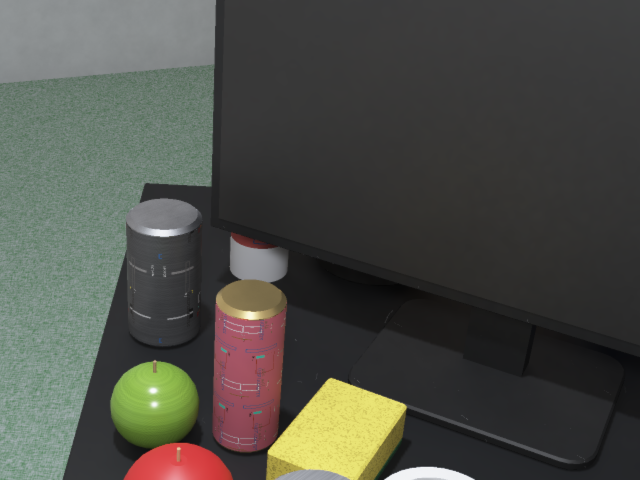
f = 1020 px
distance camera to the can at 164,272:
87.6 cm.
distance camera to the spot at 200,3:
348.8 cm.
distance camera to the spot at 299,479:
62.5 cm.
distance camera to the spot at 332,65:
84.4 cm.
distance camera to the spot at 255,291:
76.4 cm.
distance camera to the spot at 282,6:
84.1 cm.
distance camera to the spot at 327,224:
91.3 cm.
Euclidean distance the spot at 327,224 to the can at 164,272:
15.2 cm.
